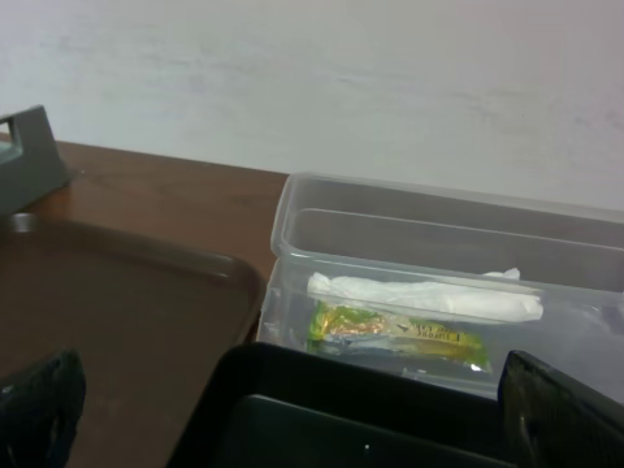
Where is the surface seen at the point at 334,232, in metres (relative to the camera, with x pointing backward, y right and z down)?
(-0.378, 0.020, -0.002)

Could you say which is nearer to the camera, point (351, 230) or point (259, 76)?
point (351, 230)

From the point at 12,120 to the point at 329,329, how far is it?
39.4cm

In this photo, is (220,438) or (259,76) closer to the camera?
(220,438)

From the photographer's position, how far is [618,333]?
363mm

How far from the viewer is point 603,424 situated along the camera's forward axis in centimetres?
6.6

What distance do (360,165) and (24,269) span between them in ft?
1.406

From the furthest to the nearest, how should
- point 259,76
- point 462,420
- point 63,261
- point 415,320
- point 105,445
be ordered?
point 259,76
point 63,261
point 415,320
point 462,420
point 105,445

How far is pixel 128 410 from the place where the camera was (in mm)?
259

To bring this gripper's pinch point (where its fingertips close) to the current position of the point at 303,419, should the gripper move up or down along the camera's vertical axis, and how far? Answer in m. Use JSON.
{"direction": "down", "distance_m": 0.085}

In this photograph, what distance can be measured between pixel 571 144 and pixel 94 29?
0.649m

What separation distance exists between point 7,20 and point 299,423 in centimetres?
65.1

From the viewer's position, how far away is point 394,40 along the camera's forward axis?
0.521 metres

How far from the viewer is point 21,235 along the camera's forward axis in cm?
40.0

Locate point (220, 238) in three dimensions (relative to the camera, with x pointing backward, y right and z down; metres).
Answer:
(-0.448, -0.099, 0.005)

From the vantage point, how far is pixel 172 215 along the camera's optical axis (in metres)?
0.479

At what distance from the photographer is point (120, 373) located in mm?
281

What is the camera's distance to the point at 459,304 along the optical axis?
350 millimetres

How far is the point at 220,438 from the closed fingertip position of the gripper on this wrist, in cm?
18.7

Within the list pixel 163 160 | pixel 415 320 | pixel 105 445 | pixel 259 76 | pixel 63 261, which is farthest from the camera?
pixel 163 160

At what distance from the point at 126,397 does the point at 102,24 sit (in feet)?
1.645

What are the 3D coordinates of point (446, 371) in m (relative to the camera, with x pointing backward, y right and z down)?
(-0.313, 0.098, 0.100)

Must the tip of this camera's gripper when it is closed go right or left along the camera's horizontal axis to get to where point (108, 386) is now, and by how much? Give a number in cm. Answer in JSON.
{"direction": "left", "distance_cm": 12.9}

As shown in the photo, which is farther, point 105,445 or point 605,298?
point 605,298

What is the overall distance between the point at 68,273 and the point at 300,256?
0.776 ft

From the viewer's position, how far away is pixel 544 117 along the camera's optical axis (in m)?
0.549

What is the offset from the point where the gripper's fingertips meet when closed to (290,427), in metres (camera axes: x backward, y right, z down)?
(-0.171, -0.008, 0.088)
